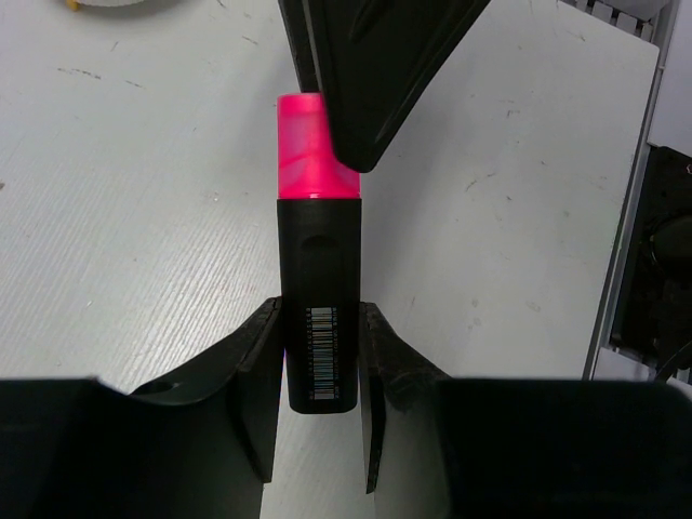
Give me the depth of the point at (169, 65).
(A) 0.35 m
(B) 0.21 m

(A)

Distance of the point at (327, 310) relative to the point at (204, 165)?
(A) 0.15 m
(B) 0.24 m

(B)

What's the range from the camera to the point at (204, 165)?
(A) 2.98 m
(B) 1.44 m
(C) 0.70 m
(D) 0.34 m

(D)

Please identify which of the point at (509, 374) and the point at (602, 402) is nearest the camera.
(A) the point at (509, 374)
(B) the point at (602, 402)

(B)

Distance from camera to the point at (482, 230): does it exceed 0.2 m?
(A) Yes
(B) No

(A)

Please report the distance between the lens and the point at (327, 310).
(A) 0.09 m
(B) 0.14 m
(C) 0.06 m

(B)

